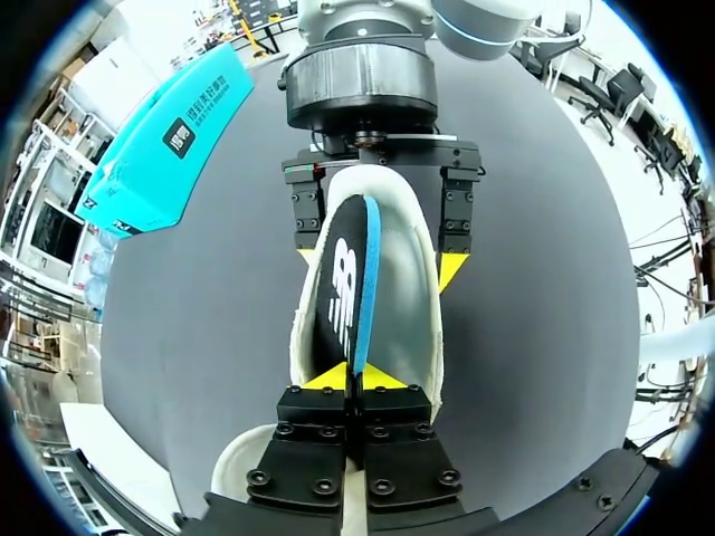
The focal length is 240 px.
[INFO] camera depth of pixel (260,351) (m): 0.212
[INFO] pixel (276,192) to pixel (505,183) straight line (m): 0.274
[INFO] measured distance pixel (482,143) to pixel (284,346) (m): 0.333
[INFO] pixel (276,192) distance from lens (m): 0.266
